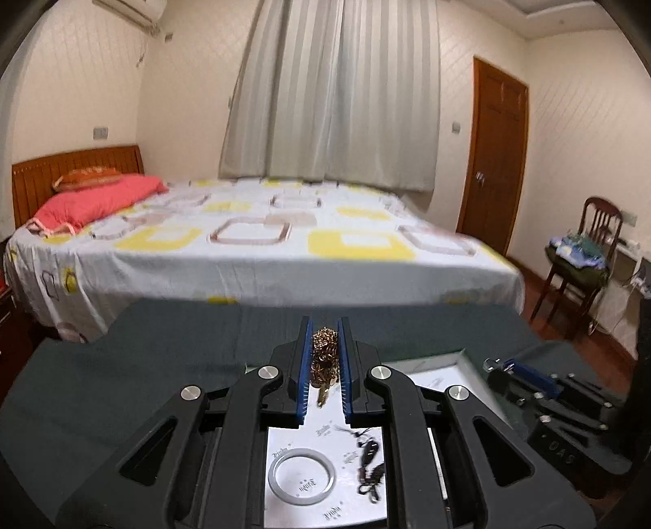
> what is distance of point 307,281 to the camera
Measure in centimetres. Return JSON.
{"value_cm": 52.7}
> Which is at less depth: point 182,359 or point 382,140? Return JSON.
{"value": "point 182,359"}
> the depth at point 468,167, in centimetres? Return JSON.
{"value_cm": 186.6}
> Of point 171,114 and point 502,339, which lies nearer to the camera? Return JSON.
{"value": "point 502,339"}
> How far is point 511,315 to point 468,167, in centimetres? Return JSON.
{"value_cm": 185.6}
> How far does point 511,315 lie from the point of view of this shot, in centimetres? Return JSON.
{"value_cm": 50.9}
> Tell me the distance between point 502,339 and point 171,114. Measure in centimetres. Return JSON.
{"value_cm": 236.0}
